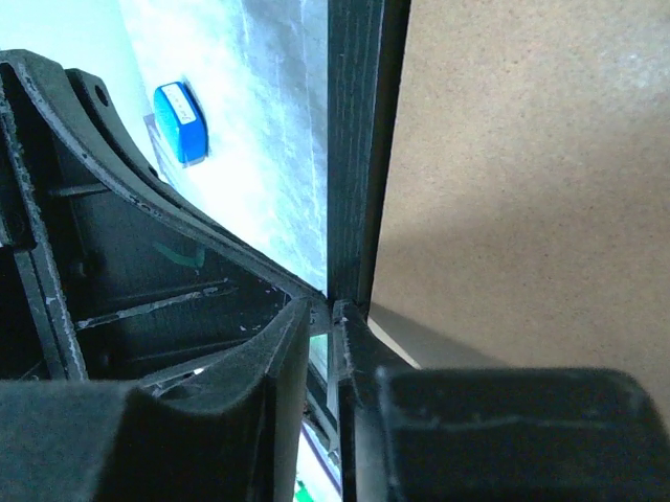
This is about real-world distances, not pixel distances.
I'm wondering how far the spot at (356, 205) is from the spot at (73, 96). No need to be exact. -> 98 millimeters
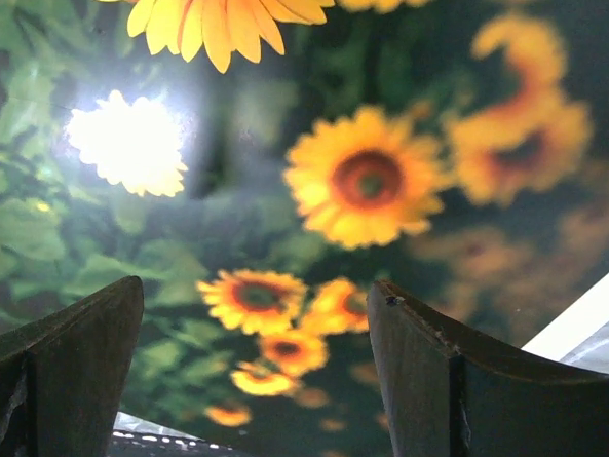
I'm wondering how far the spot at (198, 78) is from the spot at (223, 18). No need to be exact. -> 21 millimeters
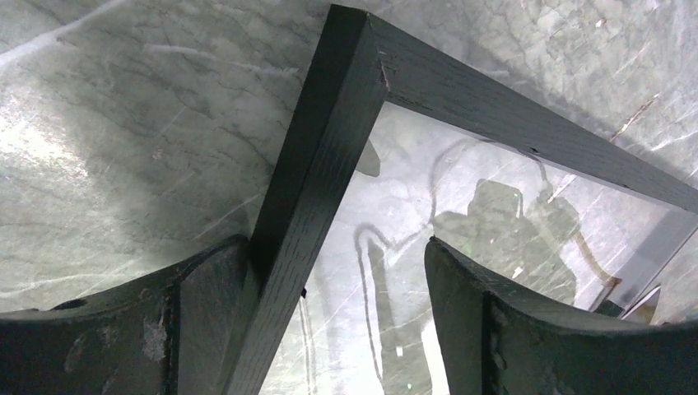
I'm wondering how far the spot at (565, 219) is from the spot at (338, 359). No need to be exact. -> 200 millimeters
